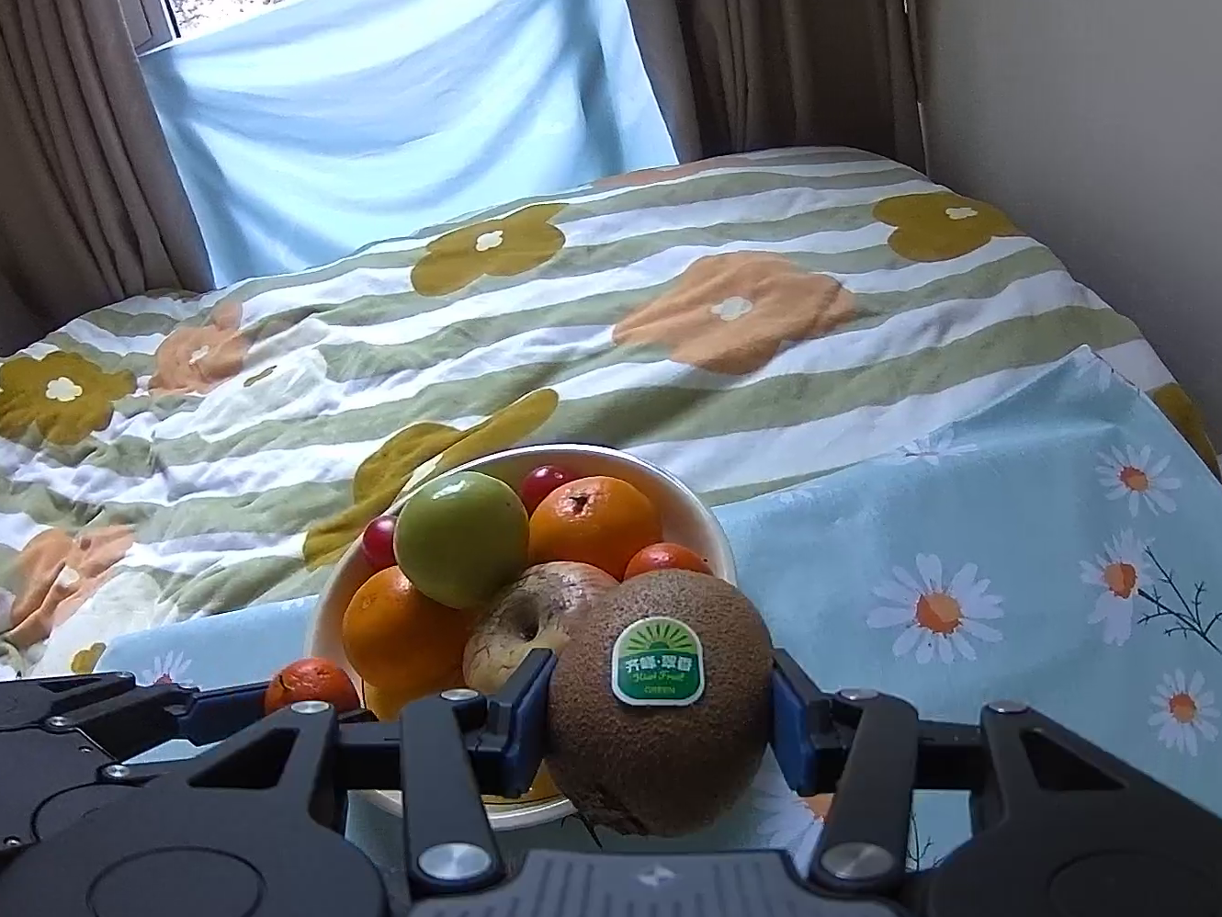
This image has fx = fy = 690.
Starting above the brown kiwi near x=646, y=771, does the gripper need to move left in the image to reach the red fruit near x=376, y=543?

yes

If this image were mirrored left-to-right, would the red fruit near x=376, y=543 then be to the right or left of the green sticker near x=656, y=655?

right

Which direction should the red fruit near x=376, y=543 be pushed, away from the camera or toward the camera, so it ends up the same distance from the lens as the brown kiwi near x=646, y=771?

toward the camera

